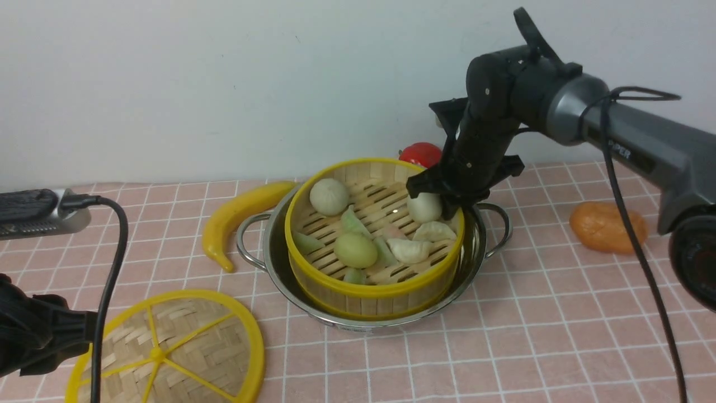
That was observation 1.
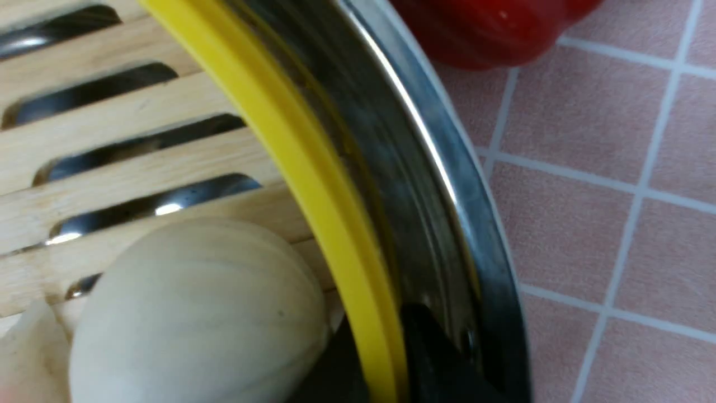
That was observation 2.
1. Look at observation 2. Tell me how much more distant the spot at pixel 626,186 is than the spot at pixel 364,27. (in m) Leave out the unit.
0.069
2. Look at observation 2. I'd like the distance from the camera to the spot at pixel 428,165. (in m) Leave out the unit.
0.094
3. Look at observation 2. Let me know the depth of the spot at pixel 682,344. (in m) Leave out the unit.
0.165
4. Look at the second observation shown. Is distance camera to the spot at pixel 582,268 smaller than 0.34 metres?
Yes.
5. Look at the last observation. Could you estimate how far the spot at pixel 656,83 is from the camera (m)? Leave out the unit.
0.159
